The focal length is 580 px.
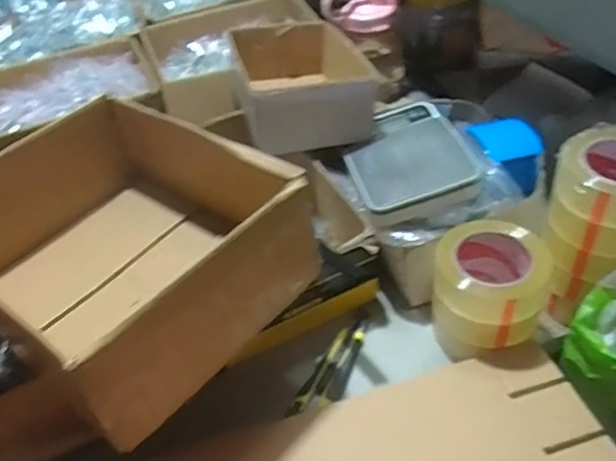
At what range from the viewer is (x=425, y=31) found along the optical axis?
1.060 meters

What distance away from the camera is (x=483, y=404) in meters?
0.559

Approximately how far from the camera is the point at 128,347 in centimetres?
41.3

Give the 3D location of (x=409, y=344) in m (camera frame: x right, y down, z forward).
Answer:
(0.122, 0.137, 0.691)

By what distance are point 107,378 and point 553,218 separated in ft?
1.547

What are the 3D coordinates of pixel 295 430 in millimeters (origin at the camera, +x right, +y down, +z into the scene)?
(-13, 196, 565)

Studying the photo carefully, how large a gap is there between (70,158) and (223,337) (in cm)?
31.5

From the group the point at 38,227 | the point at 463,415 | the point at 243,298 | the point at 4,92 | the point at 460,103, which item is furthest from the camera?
the point at 4,92

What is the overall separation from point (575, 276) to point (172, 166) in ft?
1.660

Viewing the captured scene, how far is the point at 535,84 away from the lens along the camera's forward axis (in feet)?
3.102

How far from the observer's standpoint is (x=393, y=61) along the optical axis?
105.3 centimetres

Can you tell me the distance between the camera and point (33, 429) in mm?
564

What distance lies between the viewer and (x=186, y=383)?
476mm

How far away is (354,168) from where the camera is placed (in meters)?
0.767

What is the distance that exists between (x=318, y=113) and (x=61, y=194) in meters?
0.340

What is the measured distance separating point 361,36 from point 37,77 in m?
0.593

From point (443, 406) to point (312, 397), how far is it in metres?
0.141

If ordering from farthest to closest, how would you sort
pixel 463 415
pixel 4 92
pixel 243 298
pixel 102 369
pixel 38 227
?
pixel 4 92 > pixel 38 227 > pixel 463 415 > pixel 243 298 > pixel 102 369

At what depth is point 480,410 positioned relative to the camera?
55.4 centimetres

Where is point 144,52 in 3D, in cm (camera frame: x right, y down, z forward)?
(-31.1, -34.0, 109.9)

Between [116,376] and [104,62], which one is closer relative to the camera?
[116,376]

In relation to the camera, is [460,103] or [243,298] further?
[460,103]

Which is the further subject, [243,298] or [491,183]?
[491,183]
